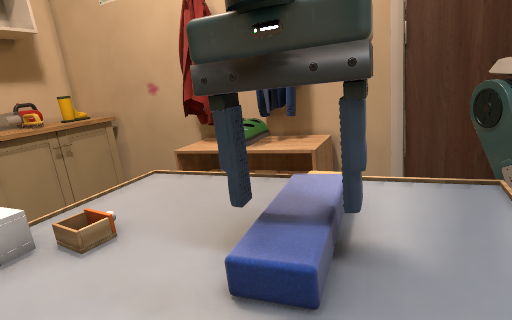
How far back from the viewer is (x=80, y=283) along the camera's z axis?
0.220 metres

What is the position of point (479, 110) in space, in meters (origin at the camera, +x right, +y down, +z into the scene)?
(0.498, -0.110, 0.684)

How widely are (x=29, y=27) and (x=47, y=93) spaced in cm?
45.1

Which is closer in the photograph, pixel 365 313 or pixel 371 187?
pixel 365 313

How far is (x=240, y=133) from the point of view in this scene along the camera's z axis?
22.7 centimetres

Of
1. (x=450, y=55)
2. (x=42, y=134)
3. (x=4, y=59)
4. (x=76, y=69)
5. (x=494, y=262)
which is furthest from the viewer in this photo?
(x=76, y=69)

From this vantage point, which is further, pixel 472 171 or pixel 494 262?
pixel 472 171

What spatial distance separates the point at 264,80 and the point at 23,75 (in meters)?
2.433

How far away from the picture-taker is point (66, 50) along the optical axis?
2.201m

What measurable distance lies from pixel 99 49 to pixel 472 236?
7.687 feet

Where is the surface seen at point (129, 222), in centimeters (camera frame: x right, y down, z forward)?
(-13.1, 6.5, 31.8)

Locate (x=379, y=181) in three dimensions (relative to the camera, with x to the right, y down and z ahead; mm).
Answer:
(142, 25, 353)

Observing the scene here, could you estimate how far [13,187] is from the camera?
160.2 centimetres

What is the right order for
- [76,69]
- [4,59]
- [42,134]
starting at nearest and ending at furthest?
[42,134]
[4,59]
[76,69]

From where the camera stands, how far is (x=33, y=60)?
2063 mm

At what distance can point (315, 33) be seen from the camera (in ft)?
0.545

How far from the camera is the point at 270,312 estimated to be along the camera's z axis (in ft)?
0.564

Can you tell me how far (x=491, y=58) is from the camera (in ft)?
3.987

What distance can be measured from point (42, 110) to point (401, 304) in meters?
2.526

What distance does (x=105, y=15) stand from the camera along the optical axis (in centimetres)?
196.5

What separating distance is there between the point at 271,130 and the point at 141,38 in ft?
3.302

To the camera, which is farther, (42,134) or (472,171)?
(42,134)

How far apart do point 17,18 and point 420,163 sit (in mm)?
2438
